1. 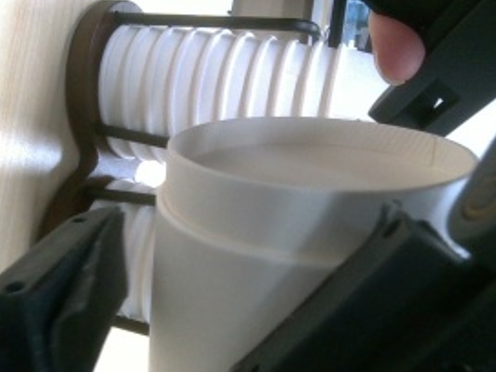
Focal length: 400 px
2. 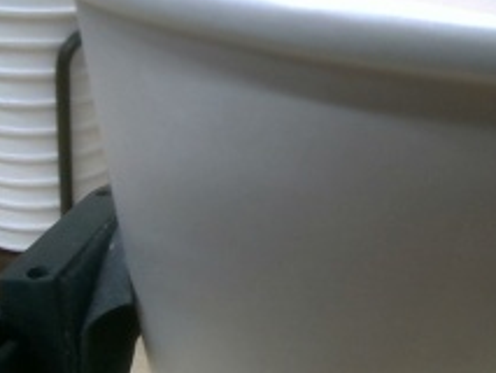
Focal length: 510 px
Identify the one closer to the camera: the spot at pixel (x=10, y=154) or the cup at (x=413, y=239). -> the cup at (x=413, y=239)
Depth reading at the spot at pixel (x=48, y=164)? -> 25.9 cm
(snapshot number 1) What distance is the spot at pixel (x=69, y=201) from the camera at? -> 20.8 cm
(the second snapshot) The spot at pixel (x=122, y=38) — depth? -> 4.8 cm
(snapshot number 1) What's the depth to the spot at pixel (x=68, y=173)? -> 22.4 cm
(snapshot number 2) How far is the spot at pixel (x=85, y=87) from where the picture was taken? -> 24.2 cm
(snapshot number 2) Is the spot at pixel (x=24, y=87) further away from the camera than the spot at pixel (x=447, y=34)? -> yes
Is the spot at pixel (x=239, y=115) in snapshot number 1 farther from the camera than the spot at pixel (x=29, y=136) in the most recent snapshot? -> no
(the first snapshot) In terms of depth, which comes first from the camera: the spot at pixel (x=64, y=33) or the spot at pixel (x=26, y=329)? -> the spot at pixel (x=26, y=329)
